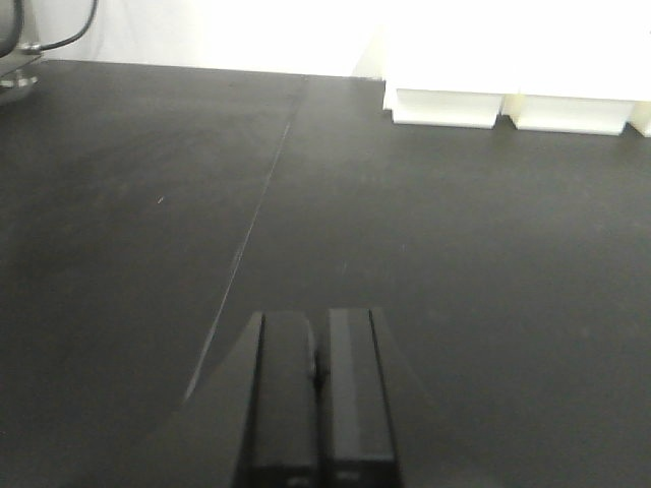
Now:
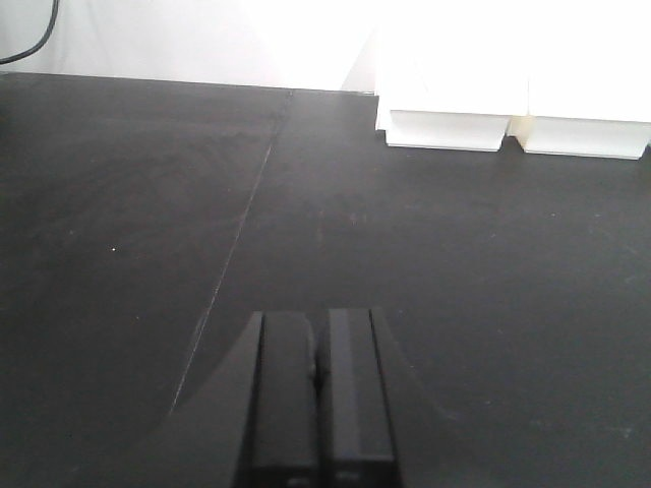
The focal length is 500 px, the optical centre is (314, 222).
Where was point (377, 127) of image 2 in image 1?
[385, 107]
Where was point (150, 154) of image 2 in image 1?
[182, 127]
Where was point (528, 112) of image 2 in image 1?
[519, 91]
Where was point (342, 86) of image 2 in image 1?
[352, 73]
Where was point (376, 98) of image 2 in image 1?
[384, 82]
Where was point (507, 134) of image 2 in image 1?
[501, 113]
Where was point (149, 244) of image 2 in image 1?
[186, 196]
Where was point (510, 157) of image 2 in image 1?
[503, 133]
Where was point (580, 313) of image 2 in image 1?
[553, 252]
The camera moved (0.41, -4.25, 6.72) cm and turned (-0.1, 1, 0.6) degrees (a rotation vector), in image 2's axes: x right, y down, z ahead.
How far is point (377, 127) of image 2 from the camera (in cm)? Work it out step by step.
In image 1: (385, 107)
Lens distortion: small
Without the rotation = (385, 107) rotated by (0.1, -1, -0.6) degrees = (375, 106)
Parallax in y = 106 − 127 = -21 px
Pixels from centre = 106 − 222 = -116 px
Depth = (focal length × move down − pixels from centre × move ahead) ÷ parallax = (500 × (-4.25) − (-116) × 6.72) ÷ (-21) = (-2125 − (-779.52)) ÷ (-21) = -1345.48 ÷ (-21) = 64.1 cm
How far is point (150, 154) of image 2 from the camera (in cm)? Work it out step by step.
In image 1: (182, 127)
Lens distortion: small
Without the rotation = (182, 127) rotated by (0.1, -1, -0.6) degrees = (172, 127)
Parallax in y = 127 − 154 = -27 px
Pixels from centre = 127 − 222 = -95 px
Depth = (focal length × move down − pixels from centre × move ahead) ÷ parallax = (500 × (-4.25) − (-95) × 6.72) ÷ (-27) = (-2125 − (-638.4)) ÷ (-27) = -1486.6 ÷ (-27) = 55.1 cm
